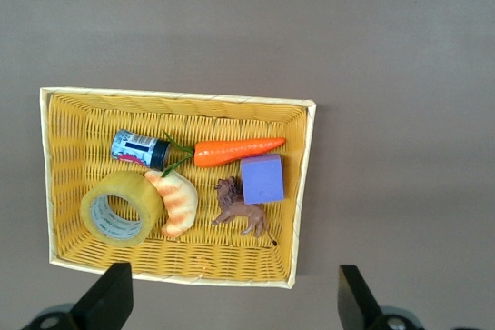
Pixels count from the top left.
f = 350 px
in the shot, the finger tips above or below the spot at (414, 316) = above
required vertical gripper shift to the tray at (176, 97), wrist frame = up by 8.7cm
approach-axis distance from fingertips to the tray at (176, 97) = 33.9cm
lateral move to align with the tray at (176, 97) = left by 10.5cm
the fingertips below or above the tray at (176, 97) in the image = below
